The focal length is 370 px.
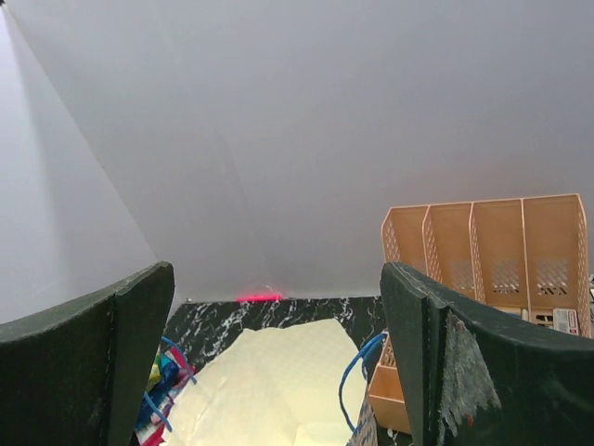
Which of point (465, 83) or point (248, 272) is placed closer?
point (465, 83)

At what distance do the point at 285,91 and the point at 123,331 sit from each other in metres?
0.765

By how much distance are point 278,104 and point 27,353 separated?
31.61 inches

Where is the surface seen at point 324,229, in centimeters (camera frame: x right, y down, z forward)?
(6.9, 0.9, 94.1)

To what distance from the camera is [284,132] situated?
0.842 meters

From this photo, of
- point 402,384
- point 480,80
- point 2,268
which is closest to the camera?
point 402,384

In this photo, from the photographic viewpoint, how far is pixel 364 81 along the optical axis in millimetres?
730

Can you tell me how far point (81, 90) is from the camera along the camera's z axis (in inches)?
38.06

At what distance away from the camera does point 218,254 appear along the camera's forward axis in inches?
43.56

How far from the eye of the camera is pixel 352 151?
814 mm

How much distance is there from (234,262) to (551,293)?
79.4 cm

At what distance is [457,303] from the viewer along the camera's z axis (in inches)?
3.73

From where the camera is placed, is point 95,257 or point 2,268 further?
point 95,257

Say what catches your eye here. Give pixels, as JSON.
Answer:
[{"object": "bag", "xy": [269, 381]}]

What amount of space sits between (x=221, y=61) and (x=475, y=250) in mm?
657

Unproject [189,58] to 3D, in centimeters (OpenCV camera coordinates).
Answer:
(-24.5, -38.3, 82.5)

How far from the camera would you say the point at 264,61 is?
77.5 cm

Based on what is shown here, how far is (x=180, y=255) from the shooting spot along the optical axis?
1164 millimetres
